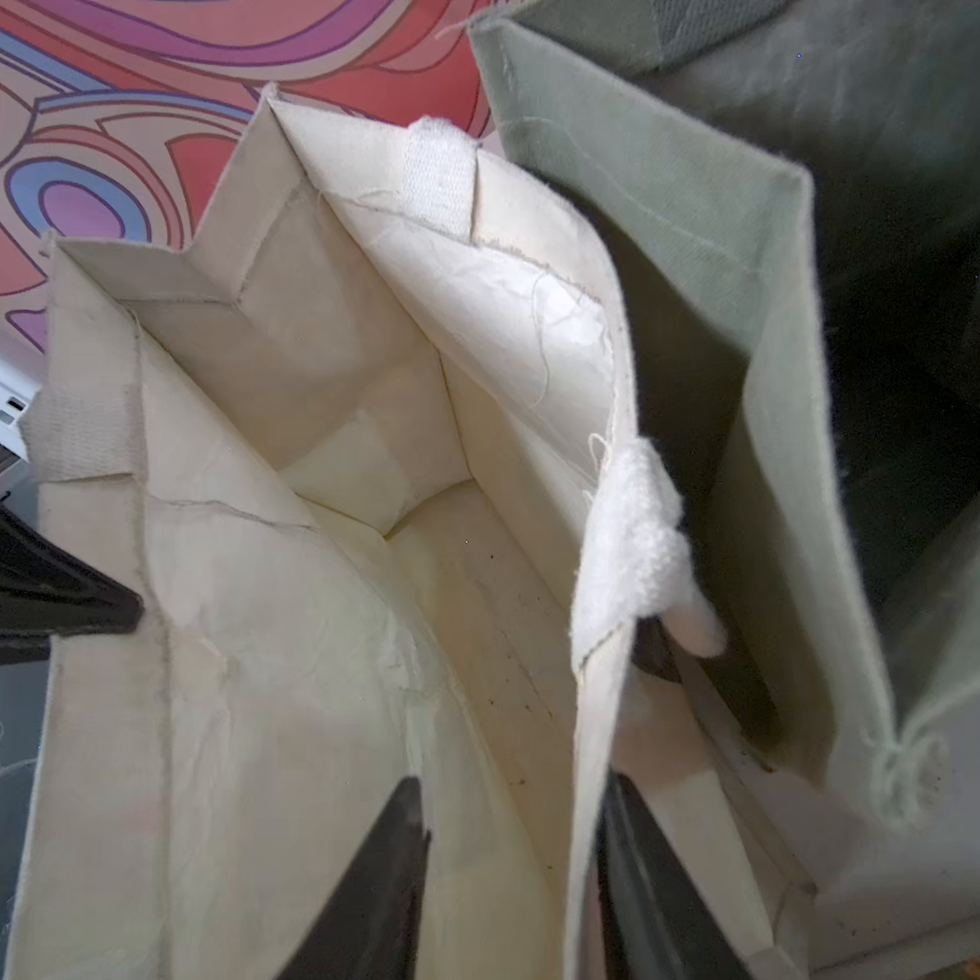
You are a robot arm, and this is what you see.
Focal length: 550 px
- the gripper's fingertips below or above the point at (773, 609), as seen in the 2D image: Below.
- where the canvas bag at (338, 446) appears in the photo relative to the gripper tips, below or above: Above.
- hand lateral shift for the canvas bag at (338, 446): Left 4 inches.
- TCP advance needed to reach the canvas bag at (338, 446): 9 inches.
